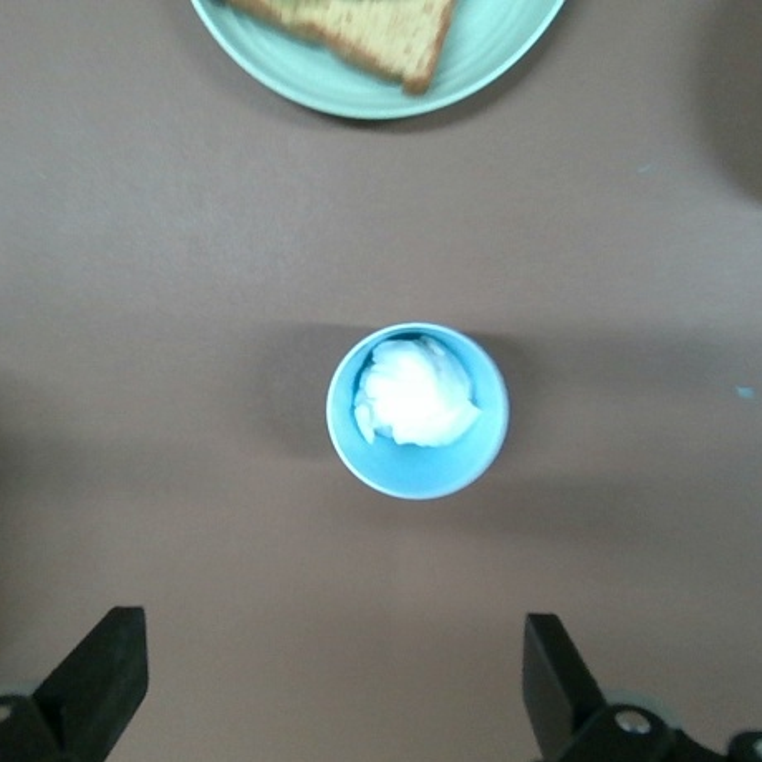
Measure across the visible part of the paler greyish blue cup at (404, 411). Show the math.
Actual span: about 8.3 cm
Endpoints: (327, 411), (507, 411)
Span in pixels = 507 - 327 = 180 px
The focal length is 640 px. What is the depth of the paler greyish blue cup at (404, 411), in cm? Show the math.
Depth = focal length * actual span / span in pixels = 640 * 8.3 / 180 = 29.5 cm
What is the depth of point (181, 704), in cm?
39.9
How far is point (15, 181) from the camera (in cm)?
34.2
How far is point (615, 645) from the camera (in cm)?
38.4
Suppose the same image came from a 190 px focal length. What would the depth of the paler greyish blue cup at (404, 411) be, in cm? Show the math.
Depth = focal length * actual span / span in pixels = 190 * 8.3 / 180 = 8.8 cm
